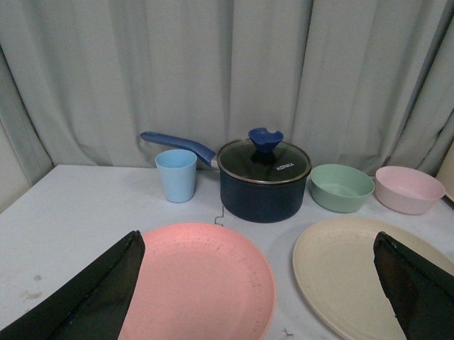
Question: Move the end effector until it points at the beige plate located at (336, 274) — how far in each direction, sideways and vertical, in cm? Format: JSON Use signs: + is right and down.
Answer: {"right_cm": 14.6, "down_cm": 25.2}

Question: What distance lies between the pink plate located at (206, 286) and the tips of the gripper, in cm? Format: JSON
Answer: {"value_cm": 31.5}

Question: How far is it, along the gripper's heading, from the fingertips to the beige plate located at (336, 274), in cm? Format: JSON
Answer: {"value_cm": 19.6}

